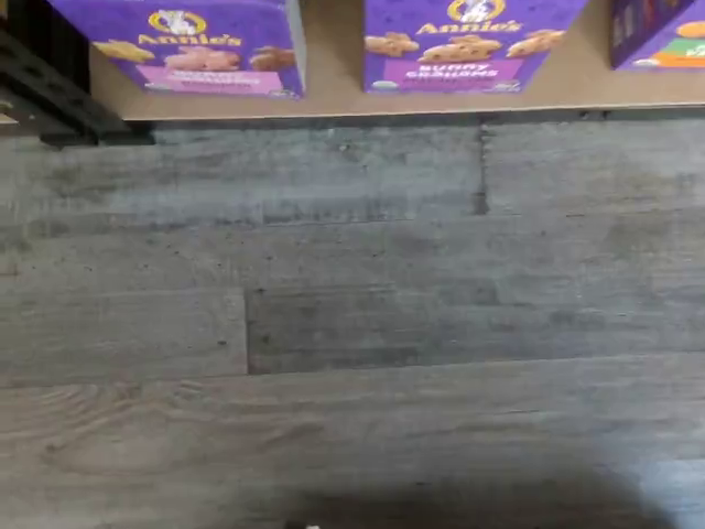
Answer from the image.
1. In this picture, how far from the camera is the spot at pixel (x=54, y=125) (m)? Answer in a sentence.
From where the picture was taken, the spot at pixel (x=54, y=125) is about 0.582 metres away.
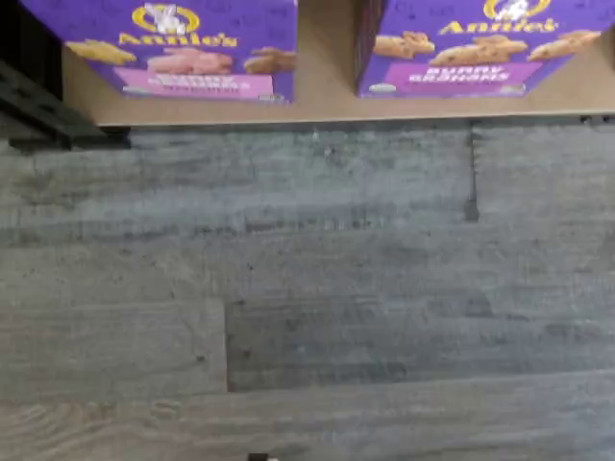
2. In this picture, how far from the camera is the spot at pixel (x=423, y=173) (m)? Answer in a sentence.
From where the picture was taken, the spot at pixel (x=423, y=173) is about 0.546 metres away.
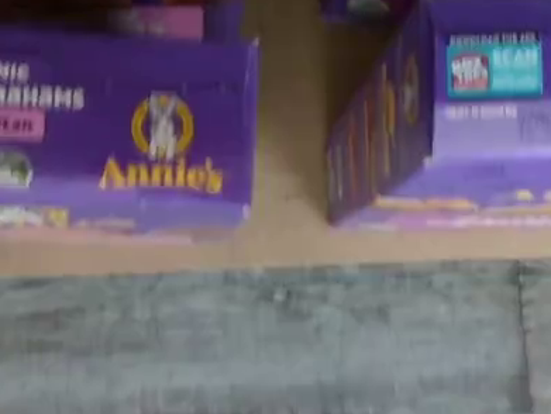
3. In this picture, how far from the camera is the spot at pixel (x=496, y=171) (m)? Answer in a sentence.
From where the picture was taken, the spot at pixel (x=496, y=171) is about 0.239 metres away.
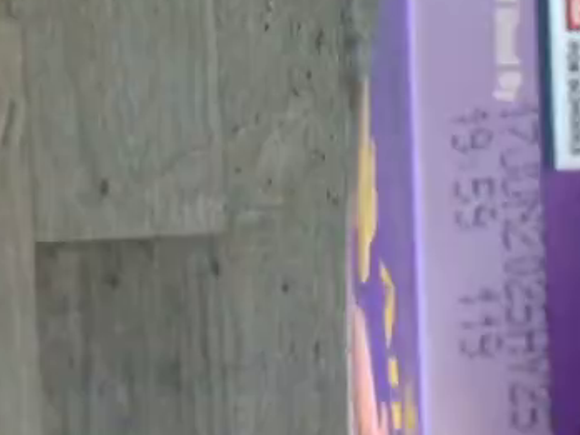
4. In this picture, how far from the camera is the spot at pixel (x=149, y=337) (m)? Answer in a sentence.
From where the picture was taken, the spot at pixel (x=149, y=337) is about 0.451 metres away.
